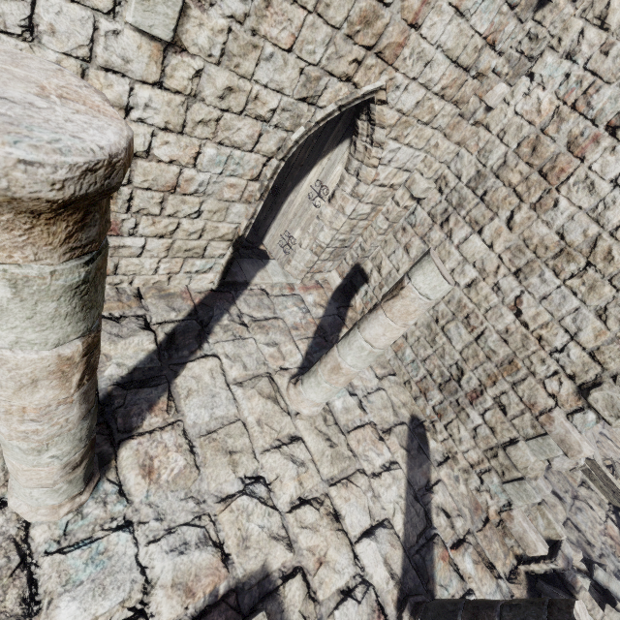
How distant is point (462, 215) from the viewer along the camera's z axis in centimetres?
593

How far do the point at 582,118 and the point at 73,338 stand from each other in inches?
265

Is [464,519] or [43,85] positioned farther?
[464,519]

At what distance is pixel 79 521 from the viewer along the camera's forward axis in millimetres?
3221

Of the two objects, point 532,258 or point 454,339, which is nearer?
point 532,258

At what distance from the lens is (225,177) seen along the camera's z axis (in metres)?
4.53

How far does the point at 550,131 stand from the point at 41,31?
651 centimetres

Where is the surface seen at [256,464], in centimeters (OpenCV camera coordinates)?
(-77, 221, 443)

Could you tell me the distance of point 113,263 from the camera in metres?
4.81

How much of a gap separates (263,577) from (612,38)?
8.47m

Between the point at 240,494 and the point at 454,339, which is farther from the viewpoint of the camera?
the point at 454,339

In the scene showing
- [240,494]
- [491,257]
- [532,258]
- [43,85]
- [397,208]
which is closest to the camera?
[43,85]

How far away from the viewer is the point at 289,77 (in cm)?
385

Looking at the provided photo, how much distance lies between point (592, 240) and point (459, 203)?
84.7 inches

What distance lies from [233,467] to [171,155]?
4.20m

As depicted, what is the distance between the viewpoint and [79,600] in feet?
9.47

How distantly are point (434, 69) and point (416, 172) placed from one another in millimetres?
1790

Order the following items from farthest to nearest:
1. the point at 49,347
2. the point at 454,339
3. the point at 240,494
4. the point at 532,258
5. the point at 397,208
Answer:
the point at 397,208, the point at 454,339, the point at 532,258, the point at 240,494, the point at 49,347

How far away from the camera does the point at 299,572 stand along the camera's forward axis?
3.87 m

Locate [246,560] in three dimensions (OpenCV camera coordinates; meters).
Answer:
(-0.75, 2.97, 3.68)

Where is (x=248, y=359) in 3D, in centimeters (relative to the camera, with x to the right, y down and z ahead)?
(-109, 89, 550)

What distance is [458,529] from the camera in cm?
545

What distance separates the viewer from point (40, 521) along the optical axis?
121 inches
